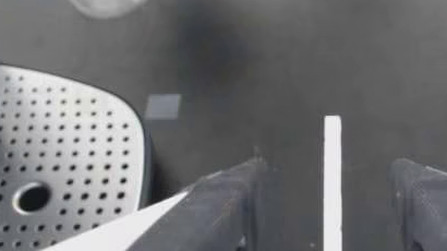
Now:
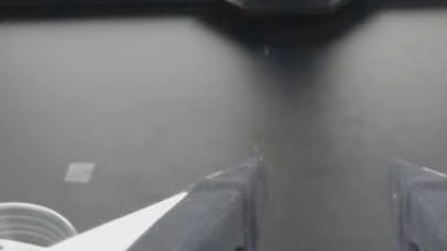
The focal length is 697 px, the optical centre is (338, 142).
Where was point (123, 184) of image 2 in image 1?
[153, 16]
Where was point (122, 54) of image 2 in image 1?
out of view
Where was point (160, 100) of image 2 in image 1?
out of view
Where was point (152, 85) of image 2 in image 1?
out of view
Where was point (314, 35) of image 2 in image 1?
out of view
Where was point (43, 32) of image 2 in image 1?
out of view
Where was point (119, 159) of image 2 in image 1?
out of view
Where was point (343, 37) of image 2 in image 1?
out of view
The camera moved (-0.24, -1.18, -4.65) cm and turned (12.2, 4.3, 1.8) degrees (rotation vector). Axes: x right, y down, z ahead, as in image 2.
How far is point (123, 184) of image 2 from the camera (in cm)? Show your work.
Match in image 1: (153, 16)
Lens distortion: small
Corrected for the turn = (153, 16) rotated by (-12.2, -4.3, -1.8) degrees = (97, 171)
Shift in x = 97 − 123 = -26 px
Pixels from centre = 97 − 338 = -241 px
Depth = (focal length × move right − pixels from centre × move ahead) / shift = (697 × (-0.24) − (-241) × (-4.65)) / (-26) = (-167.28 − 1120.65) / (-26) = -1287.93 / (-26) = 49.5 cm
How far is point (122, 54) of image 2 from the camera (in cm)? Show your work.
Match in image 1: out of view, so can't triangulate
Estimated depth ≈ 60.9 cm
